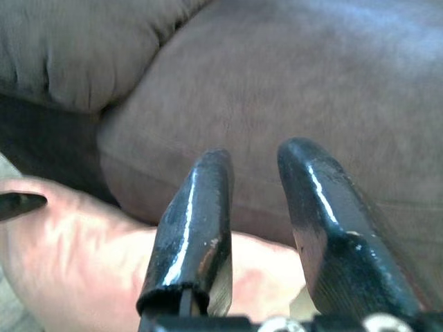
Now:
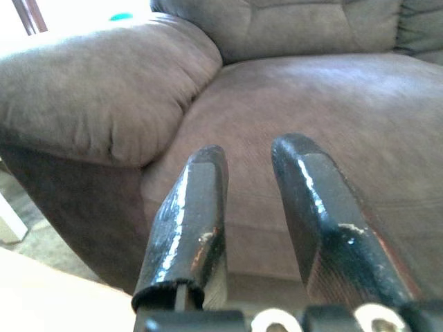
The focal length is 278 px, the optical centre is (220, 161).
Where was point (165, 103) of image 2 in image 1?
[132, 28]
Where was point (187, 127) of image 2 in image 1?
[162, 65]
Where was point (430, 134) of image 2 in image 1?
out of view
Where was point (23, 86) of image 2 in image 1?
out of view
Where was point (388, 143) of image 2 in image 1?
[408, 125]
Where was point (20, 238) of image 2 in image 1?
out of view
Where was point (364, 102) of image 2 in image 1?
[391, 62]
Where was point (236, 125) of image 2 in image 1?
[222, 71]
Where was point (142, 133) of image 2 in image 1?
[92, 68]
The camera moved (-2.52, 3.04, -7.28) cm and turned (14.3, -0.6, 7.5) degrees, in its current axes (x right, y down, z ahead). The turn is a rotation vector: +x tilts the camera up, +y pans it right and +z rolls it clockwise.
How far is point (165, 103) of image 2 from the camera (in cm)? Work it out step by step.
Match in image 1: (132, 28)
Lens distortion: small
With the camera's turn undone = (132, 28) rotated by (-14.3, 0.6, -7.5) degrees = (131, 117)
Shift in x = 131 - 165 = -34 px
Pixels from centre = 131 - 220 = -89 px
Depth = (focal length * move right - pixels from centre * move ahead) / shift = (278 * (-2.52) - (-89) * (-7.28)) / (-34) = (-700.56 - 647.92) / (-34) = -1348.48 / (-34) = 39.7 cm
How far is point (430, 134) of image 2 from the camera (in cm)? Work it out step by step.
Match in image 1: out of view, so can't triangulate
Estimated depth ≈ 33.9 cm
